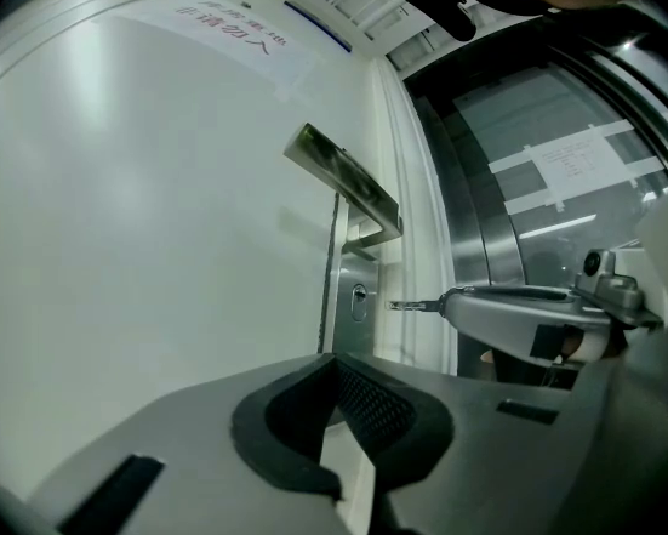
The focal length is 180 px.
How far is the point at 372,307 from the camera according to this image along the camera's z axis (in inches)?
7.66

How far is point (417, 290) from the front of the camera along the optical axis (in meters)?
0.225

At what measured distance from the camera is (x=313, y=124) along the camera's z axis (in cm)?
20.1

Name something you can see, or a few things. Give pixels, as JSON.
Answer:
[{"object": "key", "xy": [415, 306]}]

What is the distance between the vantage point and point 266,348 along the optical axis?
124mm

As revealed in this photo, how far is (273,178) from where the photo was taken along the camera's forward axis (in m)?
0.152

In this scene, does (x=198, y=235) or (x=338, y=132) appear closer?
(x=198, y=235)

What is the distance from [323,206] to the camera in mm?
187

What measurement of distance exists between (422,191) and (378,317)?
0.241 metres

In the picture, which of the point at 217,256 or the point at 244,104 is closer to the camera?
the point at 217,256

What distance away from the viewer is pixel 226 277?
115 millimetres

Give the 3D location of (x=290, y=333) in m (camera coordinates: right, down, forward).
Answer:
(-0.035, 0.052, 0.140)

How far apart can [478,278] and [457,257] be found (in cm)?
7.7

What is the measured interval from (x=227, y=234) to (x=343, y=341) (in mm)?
133

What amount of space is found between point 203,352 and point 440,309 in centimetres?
16.2

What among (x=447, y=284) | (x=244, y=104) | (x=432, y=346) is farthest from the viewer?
(x=447, y=284)

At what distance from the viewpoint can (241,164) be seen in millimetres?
133

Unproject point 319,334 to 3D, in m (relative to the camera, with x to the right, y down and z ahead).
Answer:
(-0.013, 0.060, 0.157)
